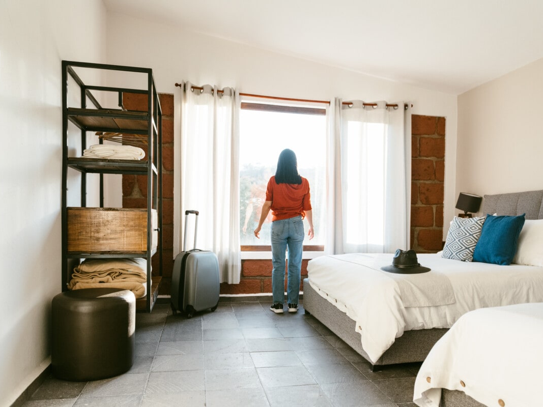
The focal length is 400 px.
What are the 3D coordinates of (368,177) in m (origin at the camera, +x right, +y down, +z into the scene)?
(1.10, -0.29, 4.47)

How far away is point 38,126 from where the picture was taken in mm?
2197

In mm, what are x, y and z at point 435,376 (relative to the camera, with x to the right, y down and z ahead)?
(656, 694, 1579)

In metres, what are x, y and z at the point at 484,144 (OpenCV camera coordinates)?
(2.31, -0.64, 4.26)

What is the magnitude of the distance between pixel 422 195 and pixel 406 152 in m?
0.57

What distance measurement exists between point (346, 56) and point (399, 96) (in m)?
0.91

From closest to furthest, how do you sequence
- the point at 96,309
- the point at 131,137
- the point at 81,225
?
1. the point at 96,309
2. the point at 81,225
3. the point at 131,137

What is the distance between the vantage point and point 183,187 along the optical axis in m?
4.02

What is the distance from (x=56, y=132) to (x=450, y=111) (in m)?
4.19

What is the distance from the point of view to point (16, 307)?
6.36 ft

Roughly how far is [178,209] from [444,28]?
2.92m

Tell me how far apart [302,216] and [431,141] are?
2.02 m

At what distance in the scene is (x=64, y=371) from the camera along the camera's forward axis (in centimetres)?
218

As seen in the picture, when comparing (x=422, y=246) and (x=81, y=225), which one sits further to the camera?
(x=422, y=246)

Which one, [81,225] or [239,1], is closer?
[81,225]

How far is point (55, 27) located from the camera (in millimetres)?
2490

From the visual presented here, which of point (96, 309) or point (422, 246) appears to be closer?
point (96, 309)

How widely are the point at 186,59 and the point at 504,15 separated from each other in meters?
2.90

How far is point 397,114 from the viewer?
4517 millimetres

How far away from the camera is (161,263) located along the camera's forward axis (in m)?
3.89

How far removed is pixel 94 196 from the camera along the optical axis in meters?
3.55

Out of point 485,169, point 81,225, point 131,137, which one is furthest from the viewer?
point 485,169

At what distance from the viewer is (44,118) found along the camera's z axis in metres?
2.28
